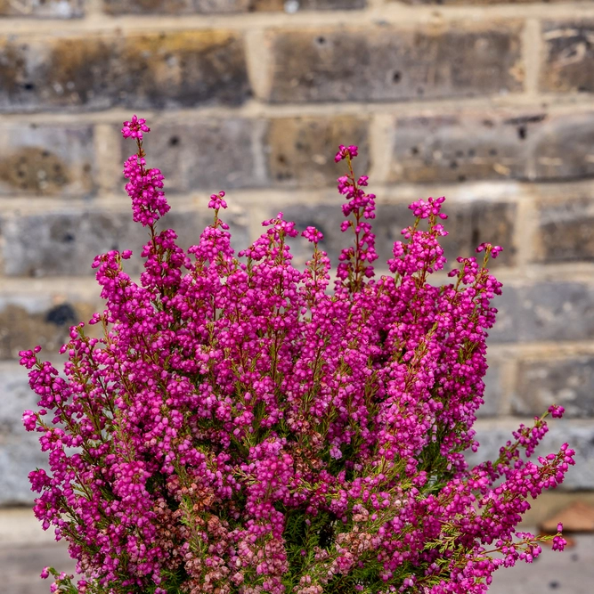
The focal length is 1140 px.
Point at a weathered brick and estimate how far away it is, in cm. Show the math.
Pixel: (394, 63)
Endpoints: (273, 67), (519, 58)
Span in pixels = sqrt((519 - 273)^2 + (67 - 58)^2) = 246 px
Real span ≈ 21.3 cm
Distance = focal length * real span / span in pixels = 1140 * 21.3 / 246 = 98.7 cm
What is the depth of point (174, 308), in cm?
67.9
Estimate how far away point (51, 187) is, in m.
1.013
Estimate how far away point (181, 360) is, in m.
0.677
